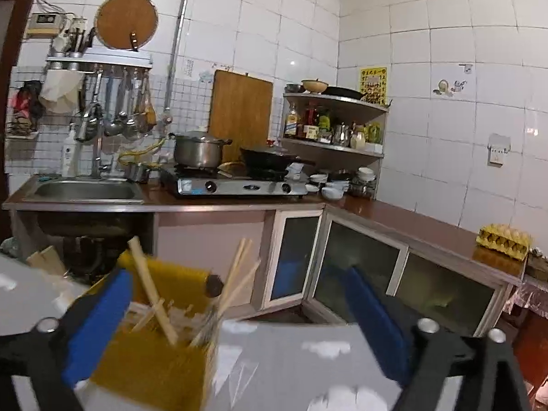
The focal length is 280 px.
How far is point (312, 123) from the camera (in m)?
1.871
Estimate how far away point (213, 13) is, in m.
1.554
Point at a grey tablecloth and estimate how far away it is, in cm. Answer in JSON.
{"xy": [304, 404], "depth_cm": 27.2}
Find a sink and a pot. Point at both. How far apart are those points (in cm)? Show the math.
Sink: at (85, 191), depth ~ 111.2 cm
Pot: at (199, 152), depth ~ 131.2 cm
Offset in the image plane ~ 52.2 cm
Depth offset = 131.2 - 111.2 = 20.0 cm
Total distance = sqrt(offset in the image plane**2 + depth offset**2) = sqrt(52.2**2 + 20.0**2) = 55.9 cm
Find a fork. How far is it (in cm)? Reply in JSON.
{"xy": [208, 326], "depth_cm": 27.1}
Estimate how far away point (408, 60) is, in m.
1.526
